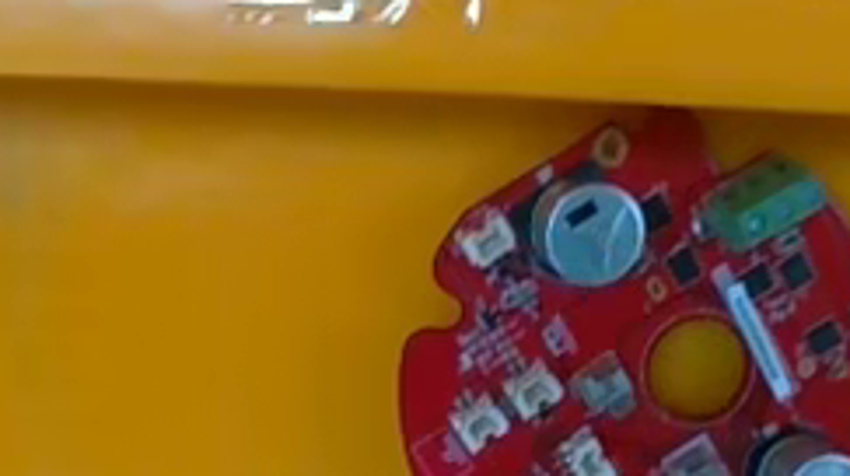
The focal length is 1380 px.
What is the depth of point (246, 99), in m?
0.234
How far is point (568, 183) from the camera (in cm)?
22.3
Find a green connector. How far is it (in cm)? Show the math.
Location: (760, 201)
Endpoints: (717, 233), (807, 173)
Size in pixels = √((807 − 717)² + (233 − 173)²) = 108 px
True size ≈ 1.8 cm
Depth = focal length × true size / size in pixels = 1380 × 1.8 / 108 = 23.0 cm
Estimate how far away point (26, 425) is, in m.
0.253
